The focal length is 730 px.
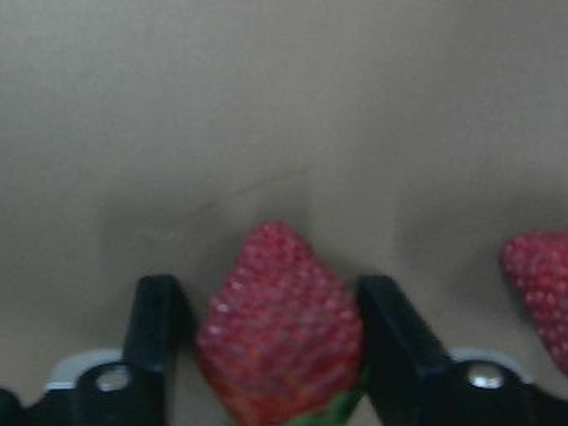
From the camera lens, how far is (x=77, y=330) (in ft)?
0.499

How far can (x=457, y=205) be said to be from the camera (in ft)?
0.478

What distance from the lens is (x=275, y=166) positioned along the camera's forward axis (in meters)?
0.140

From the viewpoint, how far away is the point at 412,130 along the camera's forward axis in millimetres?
139

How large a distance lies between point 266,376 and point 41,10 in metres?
0.076

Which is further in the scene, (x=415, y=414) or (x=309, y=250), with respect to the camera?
(x=309, y=250)

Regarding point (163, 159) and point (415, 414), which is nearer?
point (415, 414)

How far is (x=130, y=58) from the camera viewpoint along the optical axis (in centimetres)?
13.1

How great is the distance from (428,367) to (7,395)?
0.062 m

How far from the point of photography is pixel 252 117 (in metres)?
0.137

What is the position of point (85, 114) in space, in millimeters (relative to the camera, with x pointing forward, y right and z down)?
(134, -38, -18)

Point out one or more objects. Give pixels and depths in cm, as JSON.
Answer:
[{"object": "pinched strawberry", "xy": [281, 325], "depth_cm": 12.8}]

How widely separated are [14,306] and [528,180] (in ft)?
0.347

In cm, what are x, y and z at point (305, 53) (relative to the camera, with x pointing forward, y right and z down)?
(13.2, 0.4, -2.9)

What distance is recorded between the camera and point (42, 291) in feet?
0.486

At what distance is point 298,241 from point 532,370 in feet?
0.196

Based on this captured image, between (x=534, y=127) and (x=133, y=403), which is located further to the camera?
(x=534, y=127)

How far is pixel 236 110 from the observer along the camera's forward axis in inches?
5.35
